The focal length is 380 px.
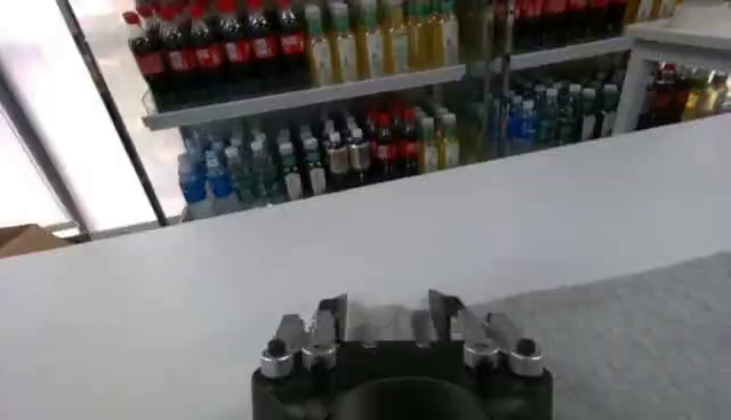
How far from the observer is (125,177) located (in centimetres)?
169.1

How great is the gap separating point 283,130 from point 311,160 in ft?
0.545

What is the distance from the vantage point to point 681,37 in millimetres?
836

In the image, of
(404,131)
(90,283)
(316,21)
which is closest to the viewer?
(90,283)

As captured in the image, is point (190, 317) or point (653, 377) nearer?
point (653, 377)

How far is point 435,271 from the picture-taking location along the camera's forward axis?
256 millimetres

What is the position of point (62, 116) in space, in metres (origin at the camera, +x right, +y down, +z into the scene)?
(-1.241, -0.399, 1.523)

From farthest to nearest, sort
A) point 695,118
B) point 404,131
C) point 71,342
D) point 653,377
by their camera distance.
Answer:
point 695,118, point 404,131, point 71,342, point 653,377

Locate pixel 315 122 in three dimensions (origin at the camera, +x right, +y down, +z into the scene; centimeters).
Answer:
(-17.1, -31.0, 126.6)

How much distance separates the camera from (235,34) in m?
0.946

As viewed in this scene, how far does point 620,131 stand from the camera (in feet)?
3.541

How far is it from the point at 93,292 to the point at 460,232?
27.9cm

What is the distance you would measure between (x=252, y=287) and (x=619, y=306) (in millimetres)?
229

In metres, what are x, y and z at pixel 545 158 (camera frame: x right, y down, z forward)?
(0.181, -0.058, 0.381)

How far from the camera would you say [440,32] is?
1040mm

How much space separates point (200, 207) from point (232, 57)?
442 millimetres

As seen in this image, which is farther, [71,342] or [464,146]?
[464,146]

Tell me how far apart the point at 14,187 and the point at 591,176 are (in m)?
2.175

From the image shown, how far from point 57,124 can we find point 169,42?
99.0 cm

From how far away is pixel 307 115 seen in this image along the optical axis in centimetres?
129.3

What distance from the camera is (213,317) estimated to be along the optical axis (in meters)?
0.241

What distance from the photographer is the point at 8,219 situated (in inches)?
67.05
